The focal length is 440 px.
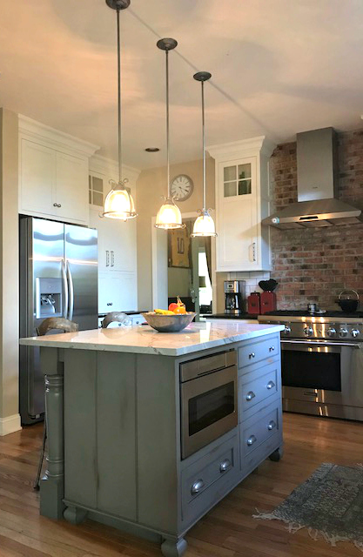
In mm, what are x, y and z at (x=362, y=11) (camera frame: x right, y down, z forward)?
(1047, -1542, 2562)

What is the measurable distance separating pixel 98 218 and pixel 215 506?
144 inches

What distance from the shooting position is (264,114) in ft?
13.3

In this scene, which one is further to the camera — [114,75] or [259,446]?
[114,75]

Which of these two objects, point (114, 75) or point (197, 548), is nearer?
point (197, 548)

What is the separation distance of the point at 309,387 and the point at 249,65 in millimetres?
2812

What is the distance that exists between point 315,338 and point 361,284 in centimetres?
84

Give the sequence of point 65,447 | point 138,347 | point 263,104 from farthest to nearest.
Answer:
point 263,104
point 65,447
point 138,347

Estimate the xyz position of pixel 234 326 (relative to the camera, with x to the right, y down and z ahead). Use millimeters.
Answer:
(364, 331, 3041)

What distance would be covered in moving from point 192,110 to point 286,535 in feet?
10.8

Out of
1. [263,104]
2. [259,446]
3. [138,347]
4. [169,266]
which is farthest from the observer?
[169,266]

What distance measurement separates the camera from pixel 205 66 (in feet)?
10.4

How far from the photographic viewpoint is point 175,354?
186 centimetres

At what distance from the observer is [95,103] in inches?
147

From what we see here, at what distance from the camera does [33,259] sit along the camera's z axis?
393 centimetres

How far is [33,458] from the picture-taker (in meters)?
3.12

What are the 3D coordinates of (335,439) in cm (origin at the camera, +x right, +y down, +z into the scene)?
(121, 126, 348)

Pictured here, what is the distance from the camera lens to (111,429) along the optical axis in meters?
2.12

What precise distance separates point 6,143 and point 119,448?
9.44 feet

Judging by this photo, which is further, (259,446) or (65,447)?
(259,446)

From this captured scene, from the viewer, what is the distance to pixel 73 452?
2.26 metres

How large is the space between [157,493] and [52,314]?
2.46m

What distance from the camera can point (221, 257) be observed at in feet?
16.4
